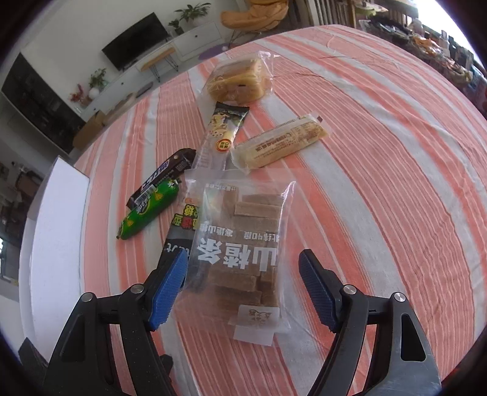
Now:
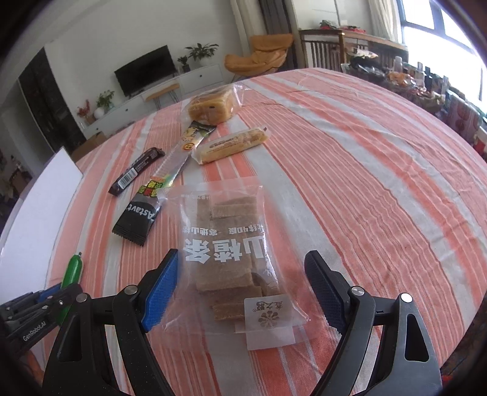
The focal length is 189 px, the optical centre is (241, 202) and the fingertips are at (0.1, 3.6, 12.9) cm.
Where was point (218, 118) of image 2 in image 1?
[249, 97]
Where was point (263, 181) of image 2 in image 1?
[333, 199]
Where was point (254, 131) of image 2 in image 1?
[310, 124]
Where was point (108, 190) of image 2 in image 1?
[126, 207]
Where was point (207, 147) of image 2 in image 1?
[252, 149]
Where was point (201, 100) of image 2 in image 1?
[224, 76]
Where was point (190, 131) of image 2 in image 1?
[219, 119]
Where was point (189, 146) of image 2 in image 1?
[224, 144]
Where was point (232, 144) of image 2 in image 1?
[286, 144]
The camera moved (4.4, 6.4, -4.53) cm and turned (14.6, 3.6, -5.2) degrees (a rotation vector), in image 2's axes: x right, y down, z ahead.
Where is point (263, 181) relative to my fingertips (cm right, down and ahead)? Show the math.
Match in image 1: (333, 199)
Lens distortion: small
Corrected for the turn = (333, 199) rotated by (-14.6, -3.6, 5.2) degrees = (319, 255)
Parallax in y = 255 − 181 = 74 px
Pixels from centre = 255 − 202 = 53 px
Depth = (focal length × move down − pixels from centre × move ahead) / parallax = (189 × 6.4 − 53 × (-4.53)) / 74 = (1209.6 − (-240.09)) / 74 = 1449.69 / 74 = 19.6 cm
Right of the camera = (x − centre x) × depth / focal length = (263 − 241) × 19.6 / 189 = 2.3 cm
Down from the camera = (y − centre y) × depth / focal length = (181 − 202) × 19.6 / 189 = -2.2 cm
From the fingertips = (right, down, depth) − fingertips = (2.3, -2.2, 19.6) − (0.1, 3.6, 12.9) = (2.2, -5.8, 6.7) cm
Between the fingers? no
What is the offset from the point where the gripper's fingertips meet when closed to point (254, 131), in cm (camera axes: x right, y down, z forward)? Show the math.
Match in image 1: (310, 124)
Lens distortion: noticeable, but triangulation still works here
Corrected for the turn = (310, 124) rotated by (-14.6, -3.6, 5.2) degrees = (297, 182)
Parallax in y = 182 − 131 = 51 px
Pixels from centre = 182 − 202 = -20 px
Depth = (focal length × move down − pixels from centre × move ahead) / parallax = (189 × 6.4 − (-20) × (-4.53)) / 51 = (1209.6 − 90.6) / 51 = 1119 / 51 = 21.9 cm
Right of the camera ≈ 1.7 cm
Down from the camera ≈ -8.7 cm
From the fingertips = (right, down, depth) − fingertips = (1.7, -8.7, 21.9) − (0.1, 3.6, 12.9) = (1.6, -12.3, 9.0) cm
Between the fingers? no
